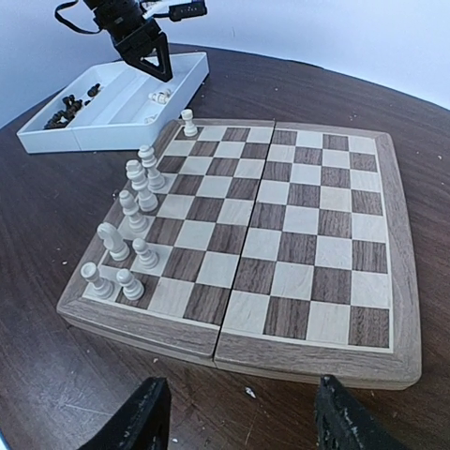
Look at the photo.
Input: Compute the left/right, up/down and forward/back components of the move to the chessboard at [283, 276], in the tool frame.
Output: 3.4 centimeters right, 4.5 centimeters down and 13.8 centimeters forward
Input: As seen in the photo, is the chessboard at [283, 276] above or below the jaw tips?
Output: above
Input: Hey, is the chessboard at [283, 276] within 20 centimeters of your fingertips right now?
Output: yes
